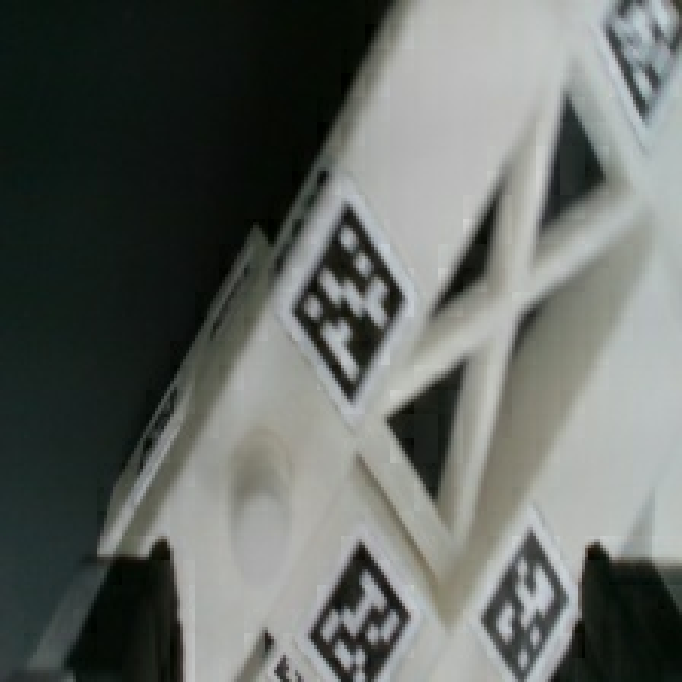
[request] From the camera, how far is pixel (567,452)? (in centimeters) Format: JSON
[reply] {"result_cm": 12.9}
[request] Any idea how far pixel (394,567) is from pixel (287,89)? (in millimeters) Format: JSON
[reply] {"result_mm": 124}
